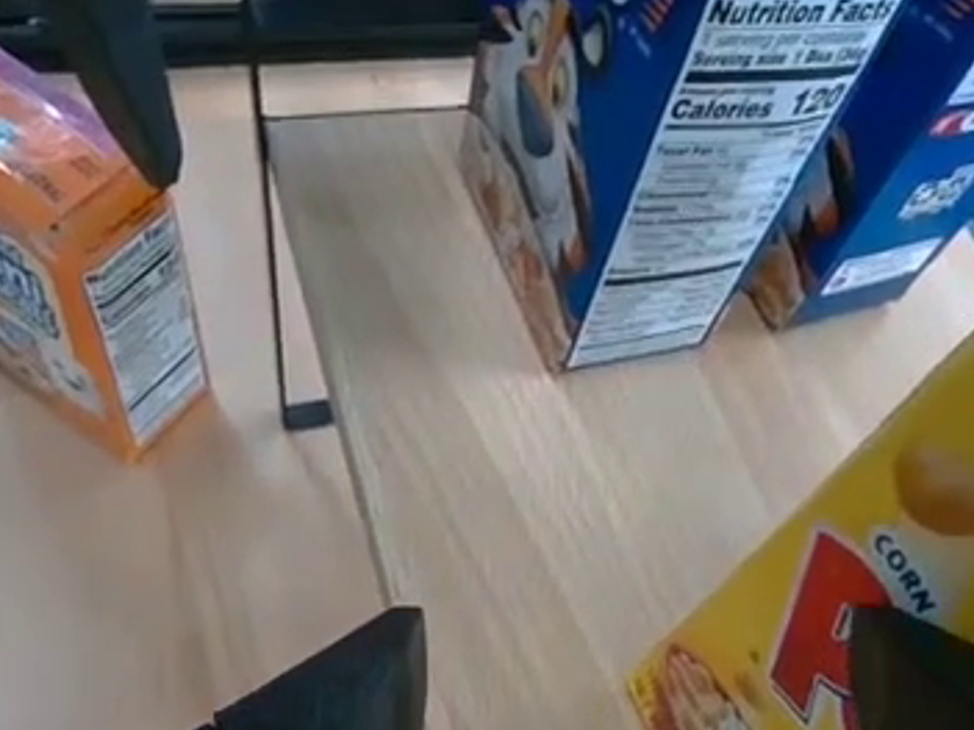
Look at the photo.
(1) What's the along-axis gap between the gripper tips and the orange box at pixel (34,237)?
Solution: 6.0 in.
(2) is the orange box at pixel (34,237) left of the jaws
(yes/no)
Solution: Yes
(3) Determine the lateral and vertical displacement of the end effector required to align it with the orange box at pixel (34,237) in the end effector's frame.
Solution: Left 6.0 in; up 1.4 in.
